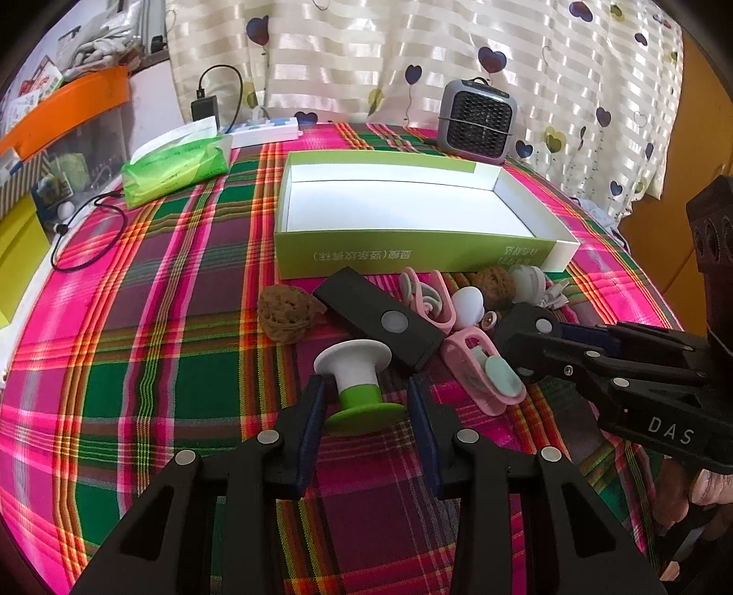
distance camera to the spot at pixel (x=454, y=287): 18.3 centimeters
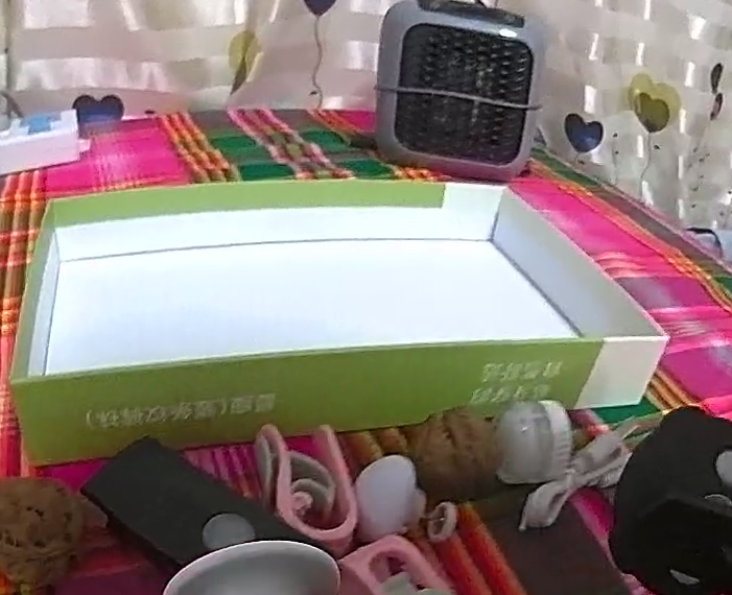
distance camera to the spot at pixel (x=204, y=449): 20.0 centimeters
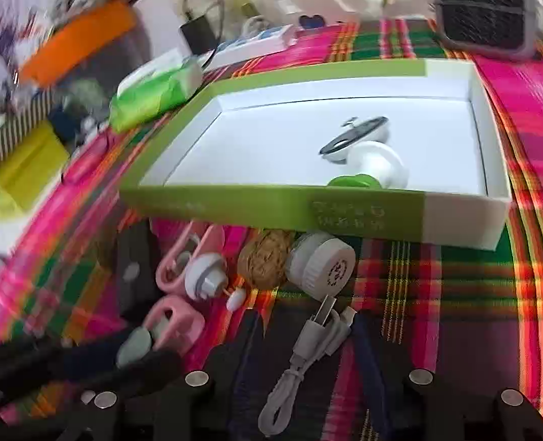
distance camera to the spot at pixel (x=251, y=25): 44.3 centimeters
